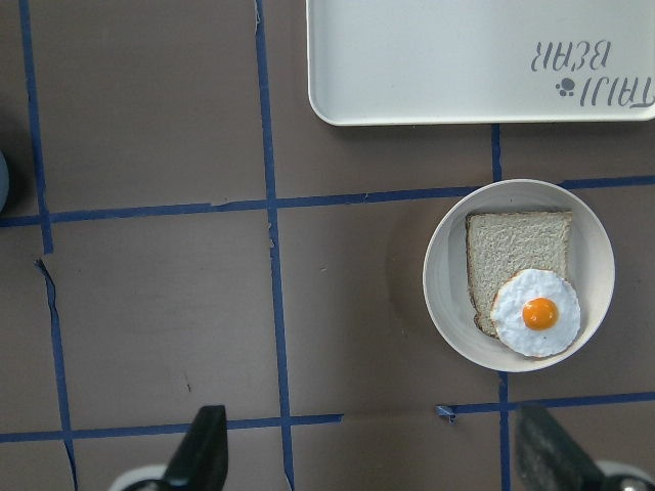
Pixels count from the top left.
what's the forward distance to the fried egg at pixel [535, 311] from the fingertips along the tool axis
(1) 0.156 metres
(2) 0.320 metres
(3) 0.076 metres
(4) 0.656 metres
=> 2
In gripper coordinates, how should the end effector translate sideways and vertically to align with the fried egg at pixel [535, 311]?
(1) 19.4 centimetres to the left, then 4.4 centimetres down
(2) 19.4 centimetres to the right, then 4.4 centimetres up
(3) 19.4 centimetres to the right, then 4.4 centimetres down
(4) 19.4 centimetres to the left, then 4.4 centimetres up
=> 3
